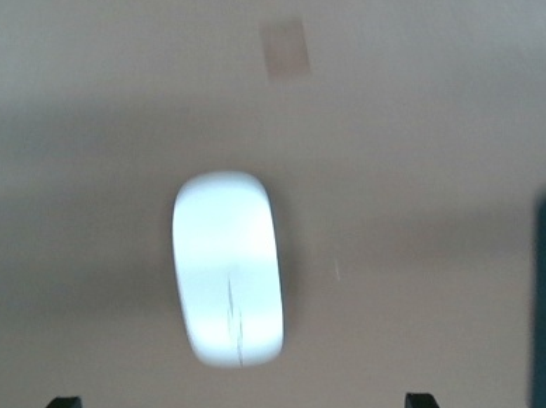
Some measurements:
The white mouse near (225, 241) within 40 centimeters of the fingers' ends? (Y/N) Y
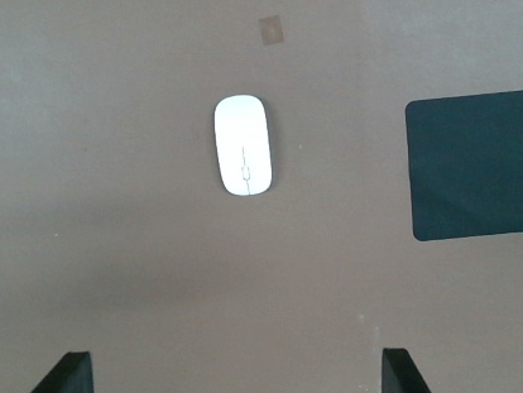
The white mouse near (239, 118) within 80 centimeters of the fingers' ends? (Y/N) Y
